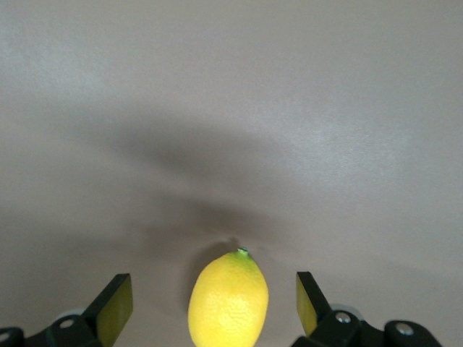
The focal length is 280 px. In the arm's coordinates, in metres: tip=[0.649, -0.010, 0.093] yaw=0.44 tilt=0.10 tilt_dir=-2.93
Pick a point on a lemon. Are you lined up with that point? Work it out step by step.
Lemon: at (228, 301)
Where the gripper would land: (230, 231)
Offset right in the image ≈ 0.005 m
Offset up in the image ≈ -0.030 m
Image right, in the arm's axes = (cos(yaw), sin(yaw)) = (cos(0.44), sin(0.44)) = (0.905, 0.426)
Image up, in the arm's axes = (-sin(yaw), cos(yaw)) = (-0.426, 0.905)
Move = offset right * image right + offset up * image up = 0.005 * (0.905, 0.426) + (-0.030) * (-0.426, 0.905) = (0.017, -0.025) m
Goal = tip + move = (0.649, -0.010) + (0.017, -0.025) = (0.666, -0.035) m
Length of the move = sqrt(0.017^2 + (-0.025)^2) = 0.030 m
Lined up (within 0.02 m)? 0.030 >= 0.02, so no
